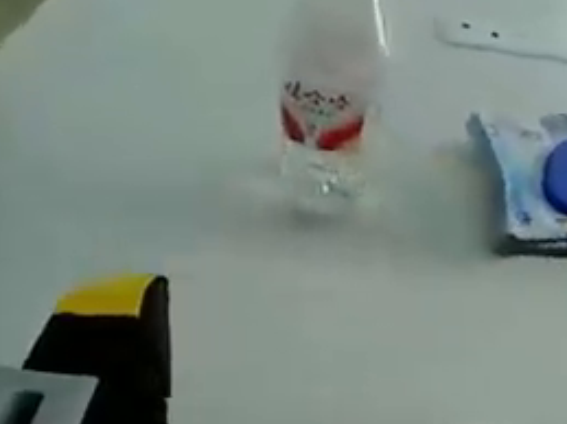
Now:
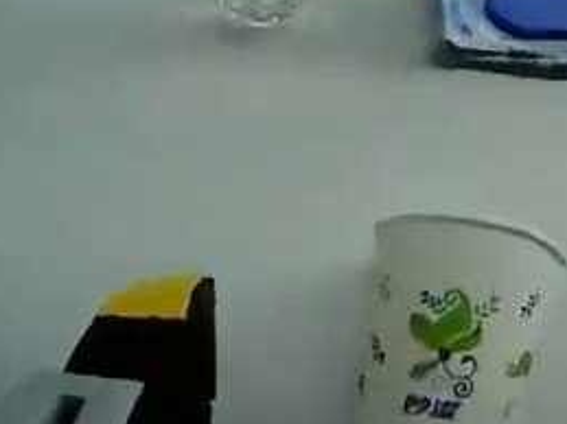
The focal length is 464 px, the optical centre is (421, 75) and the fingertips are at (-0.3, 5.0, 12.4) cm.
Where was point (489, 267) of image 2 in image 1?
out of view
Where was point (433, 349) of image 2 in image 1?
out of view
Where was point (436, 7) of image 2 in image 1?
[498, 197]
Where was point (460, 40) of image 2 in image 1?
[521, 232]
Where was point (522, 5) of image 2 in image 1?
out of view
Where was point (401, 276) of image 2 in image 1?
out of view
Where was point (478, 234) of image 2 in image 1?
out of view
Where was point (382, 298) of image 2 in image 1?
out of view
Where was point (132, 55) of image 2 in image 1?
[197, 229]
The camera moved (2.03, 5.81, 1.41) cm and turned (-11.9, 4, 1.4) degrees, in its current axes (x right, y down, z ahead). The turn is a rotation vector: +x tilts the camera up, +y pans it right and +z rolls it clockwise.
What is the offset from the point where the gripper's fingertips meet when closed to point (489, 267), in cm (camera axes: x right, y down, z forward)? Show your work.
In image 1: out of view, so can't triangulate
Estimated depth ≈ 13.5 cm
Right of the camera ≈ 2.1 cm
Down from the camera ≈ 6.0 cm
From the fingertips = (right, down, depth) - fingertips = (2.1, 6.0, 13.5) - (-0.3, 5.0, 12.4) = (2.4, 1.0, 1.1) cm
Is that point where the fingertips would close? maybe
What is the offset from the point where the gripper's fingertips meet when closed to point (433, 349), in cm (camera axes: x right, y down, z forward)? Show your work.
In image 1: out of view, so can't triangulate
Estimated depth ≈ 12.0 cm
Right of the camera ≈ 0.4 cm
Down from the camera ≈ 8.1 cm
From the fingertips = (right, down, depth) - fingertips = (0.4, 8.1, 12.0) - (-0.3, 5.0, 12.4) = (0.7, 3.1, -0.4) cm
Is that point where the fingertips would close? no
